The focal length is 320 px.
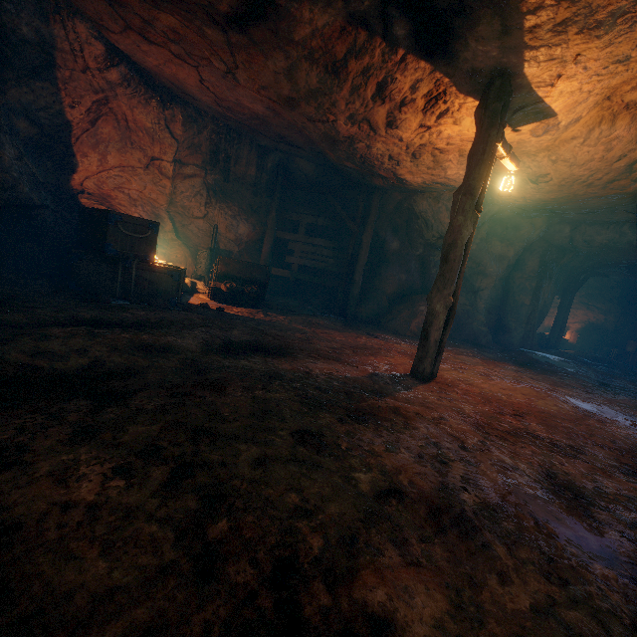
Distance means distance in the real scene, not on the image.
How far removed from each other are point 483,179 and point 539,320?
13866 mm

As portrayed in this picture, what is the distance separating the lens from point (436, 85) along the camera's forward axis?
5496 mm

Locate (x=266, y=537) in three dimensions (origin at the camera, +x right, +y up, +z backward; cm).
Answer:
(-26, -109, -158)

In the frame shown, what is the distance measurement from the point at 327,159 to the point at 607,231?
34.3 feet

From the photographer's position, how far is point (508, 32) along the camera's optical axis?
4027 millimetres

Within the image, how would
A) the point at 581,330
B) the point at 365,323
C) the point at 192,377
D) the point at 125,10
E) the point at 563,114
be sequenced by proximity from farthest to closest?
the point at 581,330 > the point at 365,323 > the point at 563,114 > the point at 125,10 > the point at 192,377

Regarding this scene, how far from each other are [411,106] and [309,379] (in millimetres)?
5418

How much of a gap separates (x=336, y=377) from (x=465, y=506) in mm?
2534

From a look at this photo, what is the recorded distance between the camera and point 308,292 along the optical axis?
499 inches

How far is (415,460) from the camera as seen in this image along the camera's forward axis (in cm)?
253

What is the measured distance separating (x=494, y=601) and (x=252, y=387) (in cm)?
229

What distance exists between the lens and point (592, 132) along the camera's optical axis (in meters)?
6.22

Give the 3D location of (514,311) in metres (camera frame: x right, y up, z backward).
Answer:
(8.29, 0.32, -13.50)

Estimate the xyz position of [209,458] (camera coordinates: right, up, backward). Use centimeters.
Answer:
(-67, -86, -197)

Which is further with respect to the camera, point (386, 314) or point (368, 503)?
point (386, 314)

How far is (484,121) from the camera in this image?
4.82m

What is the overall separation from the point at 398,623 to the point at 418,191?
10629 millimetres

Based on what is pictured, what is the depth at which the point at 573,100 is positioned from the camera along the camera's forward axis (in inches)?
213

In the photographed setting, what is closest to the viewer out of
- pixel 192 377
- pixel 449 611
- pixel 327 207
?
pixel 449 611

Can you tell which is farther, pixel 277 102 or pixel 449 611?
pixel 277 102

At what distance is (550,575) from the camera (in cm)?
175

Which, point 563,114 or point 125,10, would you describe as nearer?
point 125,10

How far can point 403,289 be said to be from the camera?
40.0 ft
